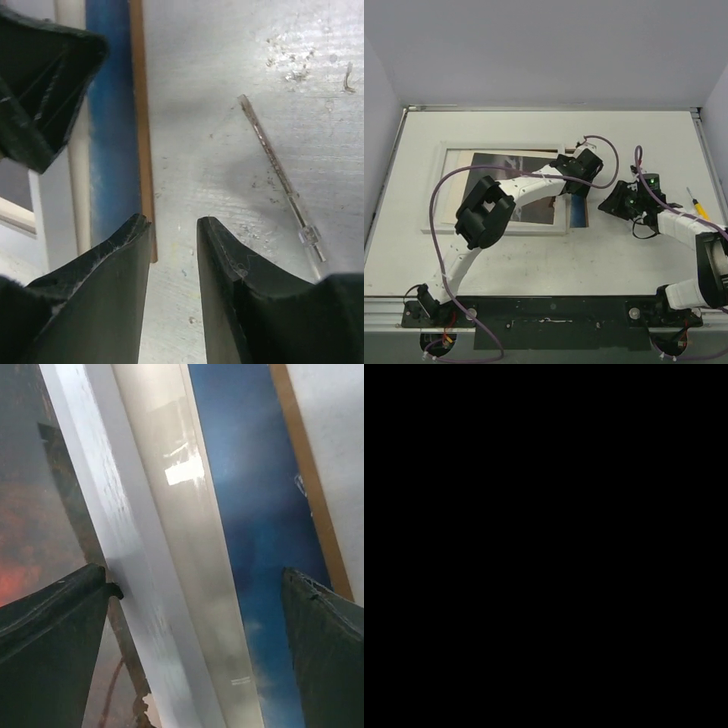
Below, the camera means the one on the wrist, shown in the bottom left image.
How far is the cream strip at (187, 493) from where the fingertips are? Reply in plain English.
The cream strip at (187, 493) lies roughly 3.4 cm from the fingertips.

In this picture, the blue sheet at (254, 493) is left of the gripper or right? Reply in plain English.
Relative to the gripper, the blue sheet at (254, 493) is on the right.

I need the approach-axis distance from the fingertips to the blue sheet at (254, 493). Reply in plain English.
Looking down the gripper's axis, the fingertips are behind the blue sheet at (254, 493) by 2.6 cm.

